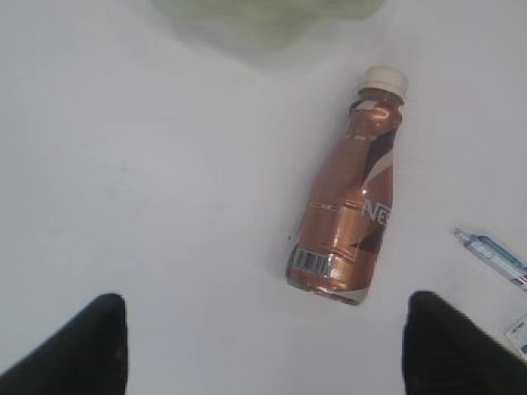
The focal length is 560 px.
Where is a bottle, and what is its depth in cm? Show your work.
Pixel: (334, 255)
Endpoints: (322, 294), (393, 69)
Apparent span = √((393 - 322)² + (294 - 69)²) = 236 px
Physical span ≈ 16.2 cm
Distance from the camera = focal length × physical span / apparent span = 560 × 16.2 / 236 = 38.4 cm
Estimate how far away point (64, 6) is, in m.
0.426
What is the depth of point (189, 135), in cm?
42.0
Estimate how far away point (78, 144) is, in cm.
41.7
